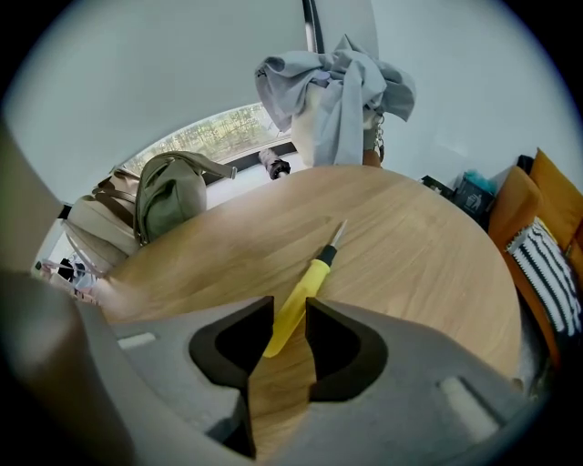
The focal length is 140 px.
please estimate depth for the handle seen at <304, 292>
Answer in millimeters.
110
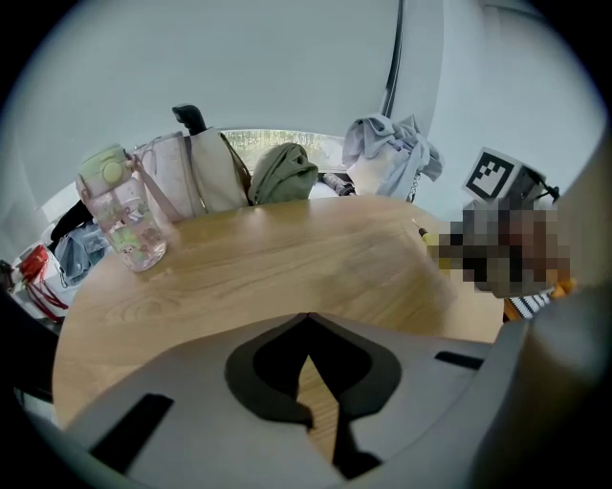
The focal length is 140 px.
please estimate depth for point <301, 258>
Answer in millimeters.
213
